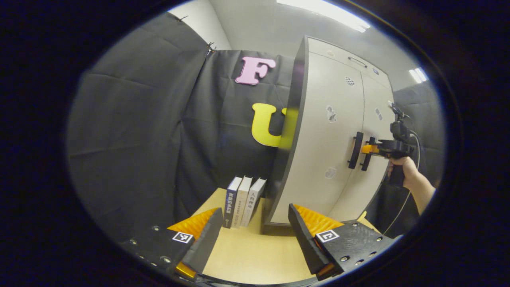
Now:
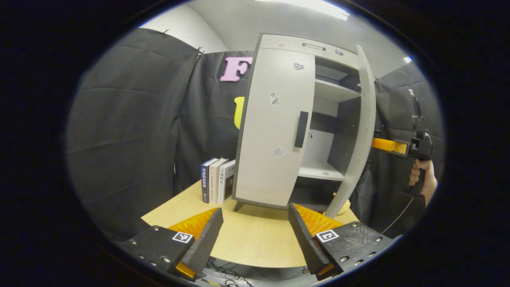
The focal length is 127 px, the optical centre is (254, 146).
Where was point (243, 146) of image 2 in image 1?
[293, 165]
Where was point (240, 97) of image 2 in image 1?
[260, 104]
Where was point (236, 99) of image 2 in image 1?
[254, 106]
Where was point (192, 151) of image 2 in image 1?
[197, 163]
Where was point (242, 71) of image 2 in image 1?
[261, 75]
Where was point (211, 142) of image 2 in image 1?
[221, 154]
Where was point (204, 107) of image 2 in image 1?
[215, 111]
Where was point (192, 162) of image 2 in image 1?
[196, 176]
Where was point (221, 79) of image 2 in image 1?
[237, 80]
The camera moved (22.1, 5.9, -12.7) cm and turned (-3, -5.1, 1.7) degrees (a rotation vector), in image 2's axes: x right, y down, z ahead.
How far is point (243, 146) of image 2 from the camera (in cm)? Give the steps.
Same point in image 1: (293, 165)
Lens distortion: small
Corrected for the turn = (293, 165) rotated by (3, 5.1, -1.7) degrees = (306, 157)
Parallax in x = 306 - 243 = 63 px
Pixels from centre = 306 - 254 = 52 px
Depth = (focal length × move right - pixels from centre × move ahead) / parallax = (127 × 22.1 - 52 × (-12.7)) / 63 = (2806.7 - (-660.4)) / 63 = 3467.1 / 63 = 55.0 cm
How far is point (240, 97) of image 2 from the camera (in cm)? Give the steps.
Same point in image 1: (260, 104)
Lens distortion: too large to triangulate
Estimated depth ≈ 98.7 cm
